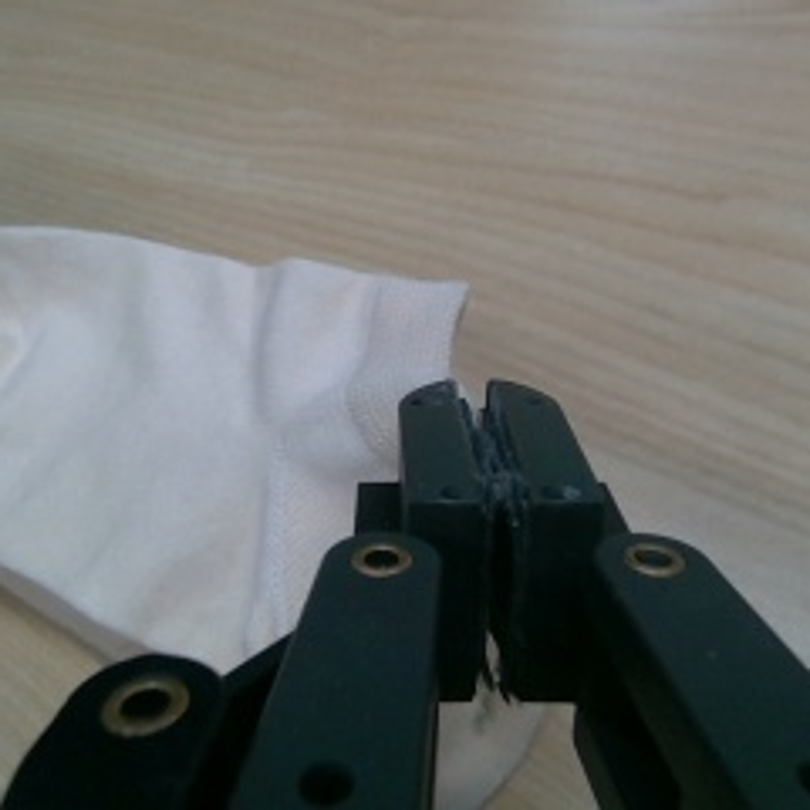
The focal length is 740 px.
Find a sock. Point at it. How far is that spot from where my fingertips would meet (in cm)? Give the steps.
Where the fingertips would meet: at (471, 460), depth: about 11.2 cm
Sock: at (109, 396), depth: about 18.3 cm
Ahead = object depth - fingertip depth = 18.3 - 11.2 = 7.1 cm
Right of the fingertips: about -8.5 cm
Down from the fingertips: about -1.1 cm
Total distance = sqrt(ahead^2 + right^2 + down^2) = sqrt(7.1^2 + (-8.5)^2 + (-1.1)^2) = 11.1 cm
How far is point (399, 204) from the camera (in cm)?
22.3
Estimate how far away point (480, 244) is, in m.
0.205
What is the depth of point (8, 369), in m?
0.190
